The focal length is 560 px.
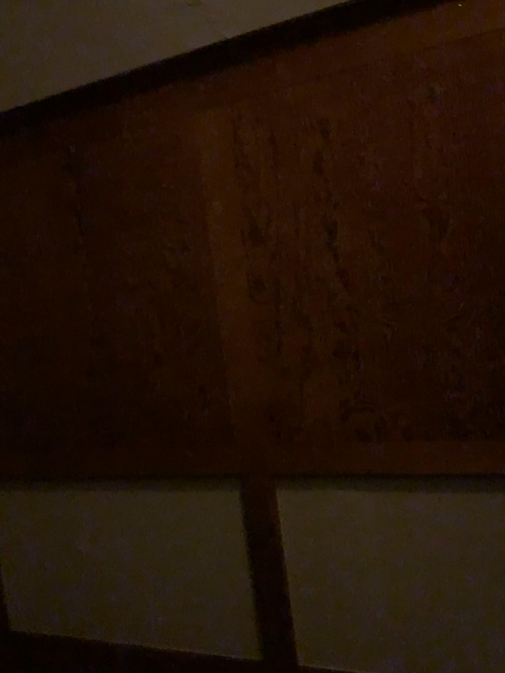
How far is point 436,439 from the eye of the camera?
5.41ft

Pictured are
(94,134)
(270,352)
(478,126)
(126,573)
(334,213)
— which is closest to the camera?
(478,126)

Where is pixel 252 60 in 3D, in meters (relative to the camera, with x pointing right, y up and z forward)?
(0.00, 0.83, 1.74)

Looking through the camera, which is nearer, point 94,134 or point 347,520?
point 347,520

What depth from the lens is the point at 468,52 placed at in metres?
1.53

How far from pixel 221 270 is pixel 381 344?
56cm

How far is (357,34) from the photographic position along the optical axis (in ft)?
5.28

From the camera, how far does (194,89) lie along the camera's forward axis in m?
1.82

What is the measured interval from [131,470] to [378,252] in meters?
1.15

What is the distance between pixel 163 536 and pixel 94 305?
0.87 metres

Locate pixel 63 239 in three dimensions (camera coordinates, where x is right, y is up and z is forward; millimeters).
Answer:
(-688, 329, 2064)

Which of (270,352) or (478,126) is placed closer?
(478,126)

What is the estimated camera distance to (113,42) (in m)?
1.95

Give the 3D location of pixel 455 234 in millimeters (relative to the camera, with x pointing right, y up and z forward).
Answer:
(571, 267, 1582)

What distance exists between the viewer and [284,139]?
1.73 m

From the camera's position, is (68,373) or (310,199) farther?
(68,373)

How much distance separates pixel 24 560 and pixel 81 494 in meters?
0.41

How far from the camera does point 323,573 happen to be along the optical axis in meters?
1.84

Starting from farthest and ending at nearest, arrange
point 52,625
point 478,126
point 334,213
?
point 52,625
point 334,213
point 478,126

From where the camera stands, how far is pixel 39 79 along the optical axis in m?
2.07

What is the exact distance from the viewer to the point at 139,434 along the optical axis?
202 cm

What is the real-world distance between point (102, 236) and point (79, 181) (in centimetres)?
22

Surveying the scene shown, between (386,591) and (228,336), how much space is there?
943mm
